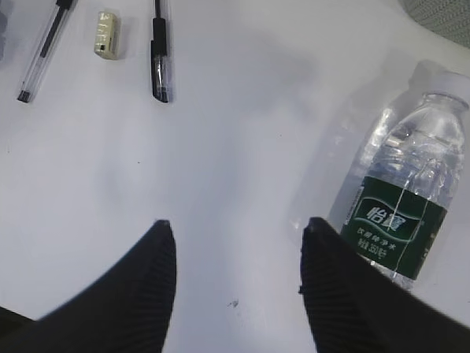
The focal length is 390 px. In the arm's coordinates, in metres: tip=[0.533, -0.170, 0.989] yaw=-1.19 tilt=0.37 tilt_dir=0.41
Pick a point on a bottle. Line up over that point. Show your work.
Bottle: at (404, 203)
Where the gripper would land: (234, 165)
Gap right in the picture ≈ 0.113 m
Gap up in the picture ≈ -0.021 m
Picture right, in the arm's axes = (cos(yaw), sin(yaw)) = (cos(-1.19), sin(-1.19)) = (0.372, -0.928)
Picture up, in the arm's axes = (-sin(yaw), cos(yaw)) = (0.928, 0.372)
Move = gap right × picture right + gap up × picture up = 0.113 × (0.372, -0.928) + (-0.021) × (0.928, 0.372) = (0.023, -0.113) m
Goal = tip + move = (0.533, -0.170) + (0.023, -0.113) = (0.556, -0.283) m
Length of the move = √(0.023² + (-0.113)²) = 0.115 m
Lined up before moving (within 0.02 m)? 0.115 ≥ 0.02, so no
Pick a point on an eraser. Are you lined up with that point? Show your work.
Eraser: at (107, 34)
Where the gripper would land: (234, 165)
Gap right in the picture ≈ -0.098 m
Gap up in the picture ≈ 0.103 m
Picture right, in the arm's axes = (cos(yaw), sin(yaw)) = (cos(-1.19), sin(-1.19)) = (0.372, -0.928)
Picture up, in the arm's axes = (-sin(yaw), cos(yaw)) = (0.928, 0.372)
Move = gap right × picture right + gap up × picture up = -0.098 × (0.372, -0.928) + 0.103 × (0.928, 0.372) = (0.059, 0.129) m
Goal = tip + move = (0.533, -0.170) + (0.059, 0.129) = (0.592, -0.041) m
Length of the move = √(0.059² + 0.129²) = 0.142 m
Lined up (within 0.02 m)? 0.142 ≥ 0.02, so no
